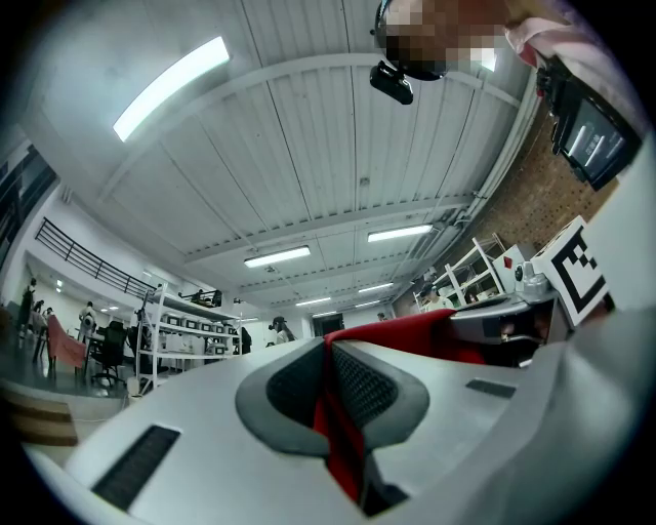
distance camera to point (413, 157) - 1.686 m
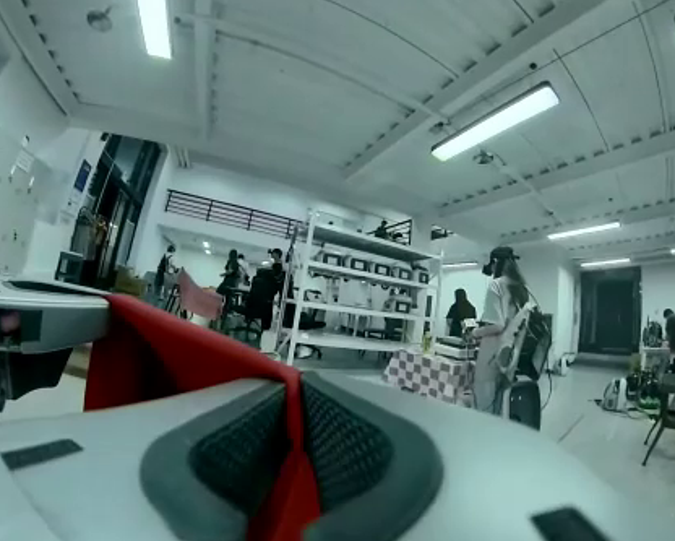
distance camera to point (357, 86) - 1.819 m
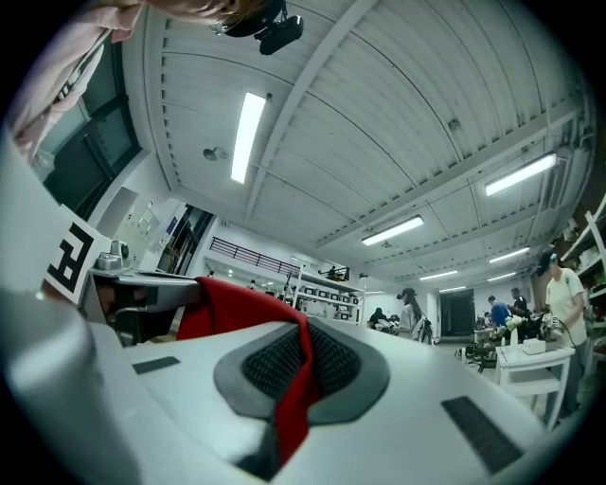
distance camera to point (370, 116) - 1.142 m
